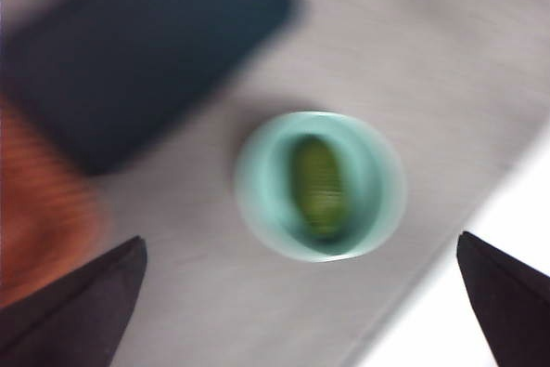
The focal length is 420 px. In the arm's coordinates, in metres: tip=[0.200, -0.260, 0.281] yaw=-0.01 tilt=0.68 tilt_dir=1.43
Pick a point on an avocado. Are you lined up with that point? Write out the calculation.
Avocado: pixel (317, 186)
Spot straight below the gripper: (276, 269)
Gap right in the image ≈ 0.031 m
Gap up in the image ≈ 0.065 m
Image right, in the arm's axes = (cos(yaw), sin(yaw)) = (cos(-0.01), sin(-0.01)) = (1.000, -0.010)
Image up, in the arm's axes = (-sin(yaw), cos(yaw)) = (0.010, 1.000)
Move = gap right * image right + gap up * image up = 0.031 * (1.000, -0.010) + 0.065 * (0.010, 1.000) = (0.032, 0.065) m
Goal = tip + move = (0.200, -0.260) + (0.032, 0.065) = (0.232, -0.195) m
Length of the move = sqrt(0.032^2 + 0.065^2) = 0.072 m
Lined up (within 0.02 m)? 0.072 >= 0.02, so no
